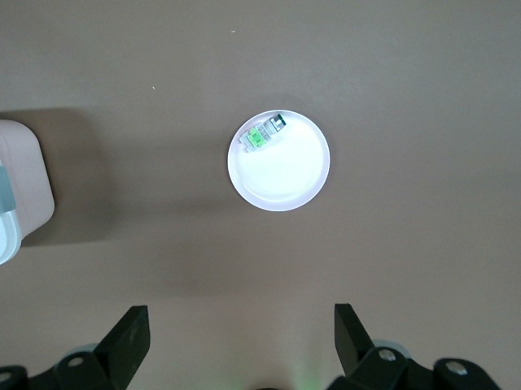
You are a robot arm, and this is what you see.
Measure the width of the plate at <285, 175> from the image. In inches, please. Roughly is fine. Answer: 7 inches
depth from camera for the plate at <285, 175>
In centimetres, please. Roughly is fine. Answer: 59 centimetres
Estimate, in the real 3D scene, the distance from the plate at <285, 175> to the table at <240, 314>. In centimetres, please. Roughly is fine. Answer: 32 centimetres
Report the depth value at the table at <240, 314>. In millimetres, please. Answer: 670 millimetres
